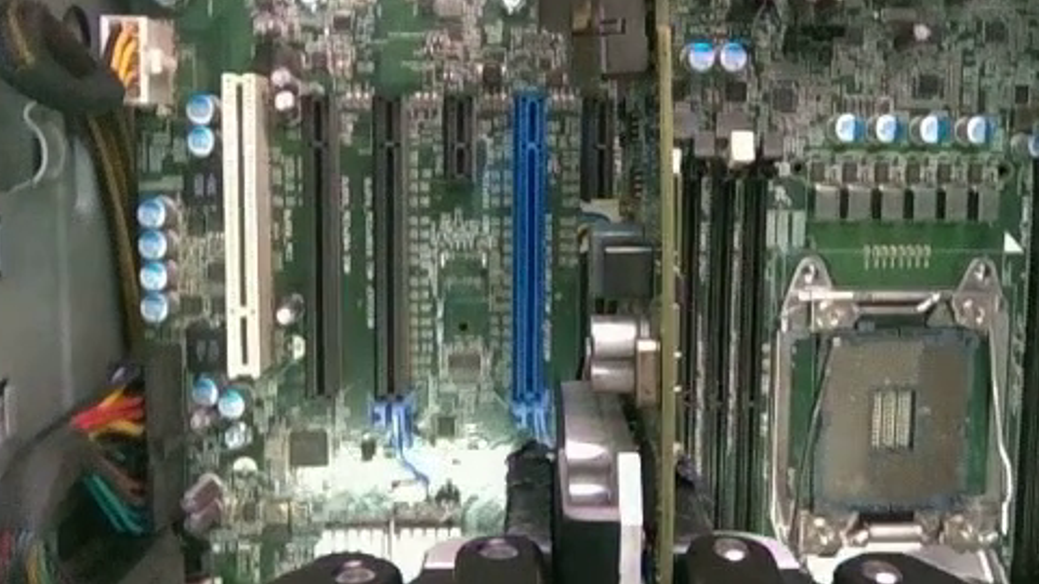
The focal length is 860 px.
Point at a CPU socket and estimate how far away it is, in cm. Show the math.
Pixel: (899, 405)
Endpoints: (771, 414), (994, 417)
Apparent size = sqrt((994 - 771)**2 + (417 - 414)**2) = 223 px
Physical size ~ 7.3 cm
Distance from the camera = focal length * physical size / apparent size = 860 * 7.3 / 223 = 28.2 cm
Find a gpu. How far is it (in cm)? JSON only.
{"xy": [615, 435], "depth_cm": 12.9}
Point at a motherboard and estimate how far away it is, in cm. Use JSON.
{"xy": [438, 338], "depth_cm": 25.8}
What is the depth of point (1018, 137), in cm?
26.5
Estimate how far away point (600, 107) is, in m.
0.248
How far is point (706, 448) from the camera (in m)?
0.265
